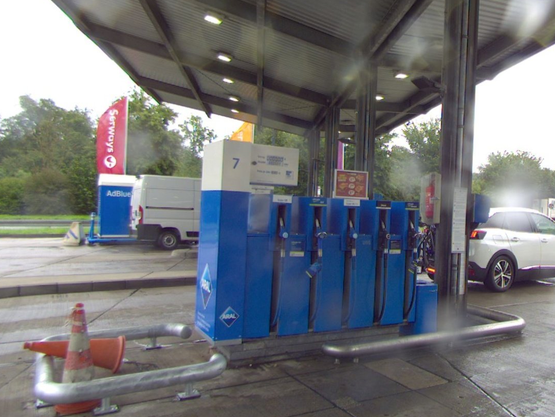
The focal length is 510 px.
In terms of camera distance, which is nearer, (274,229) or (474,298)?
(274,229)

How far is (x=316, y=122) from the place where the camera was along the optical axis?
23.3 metres

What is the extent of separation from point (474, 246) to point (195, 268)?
5588 millimetres

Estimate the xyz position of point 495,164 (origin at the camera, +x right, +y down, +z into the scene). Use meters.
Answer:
(32.21, -6.31, 71.03)

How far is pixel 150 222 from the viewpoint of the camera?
17886 millimetres

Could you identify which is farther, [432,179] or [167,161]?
[167,161]

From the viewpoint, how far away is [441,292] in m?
6.21

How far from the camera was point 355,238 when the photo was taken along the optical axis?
5331 millimetres

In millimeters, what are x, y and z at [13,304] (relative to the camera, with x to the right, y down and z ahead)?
(-3646, 1298, 7905)

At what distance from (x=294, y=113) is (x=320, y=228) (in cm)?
1814

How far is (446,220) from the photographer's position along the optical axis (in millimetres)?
6118

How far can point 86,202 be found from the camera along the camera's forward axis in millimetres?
43532

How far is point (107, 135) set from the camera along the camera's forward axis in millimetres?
27986

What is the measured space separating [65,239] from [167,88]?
663cm

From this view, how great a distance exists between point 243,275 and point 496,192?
72.9m

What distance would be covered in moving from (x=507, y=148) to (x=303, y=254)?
77.2m

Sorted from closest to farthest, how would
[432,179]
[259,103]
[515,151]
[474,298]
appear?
[432,179] → [474,298] → [259,103] → [515,151]

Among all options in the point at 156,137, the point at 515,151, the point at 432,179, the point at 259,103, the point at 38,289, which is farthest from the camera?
the point at 515,151

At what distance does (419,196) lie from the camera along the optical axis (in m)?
6.11

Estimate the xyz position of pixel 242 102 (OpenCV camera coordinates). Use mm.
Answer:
(-1404, -4372, 22386)

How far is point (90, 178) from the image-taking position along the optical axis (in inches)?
1678

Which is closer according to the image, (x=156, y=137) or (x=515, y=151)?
(x=156, y=137)

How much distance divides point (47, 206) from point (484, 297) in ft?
128
